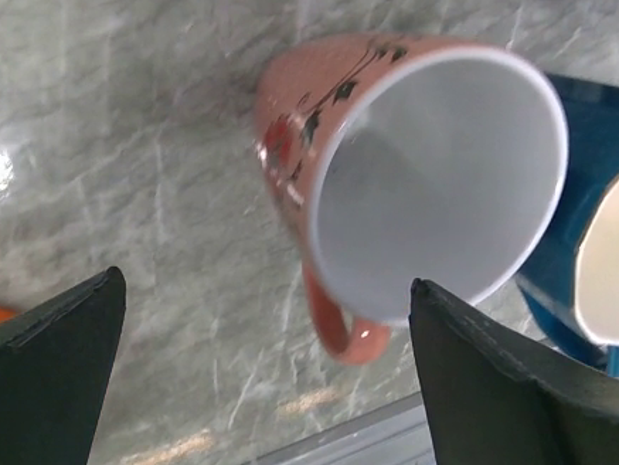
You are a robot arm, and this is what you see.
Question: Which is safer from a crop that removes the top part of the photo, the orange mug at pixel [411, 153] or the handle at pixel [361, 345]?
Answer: the handle

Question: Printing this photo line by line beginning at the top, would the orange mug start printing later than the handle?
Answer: no

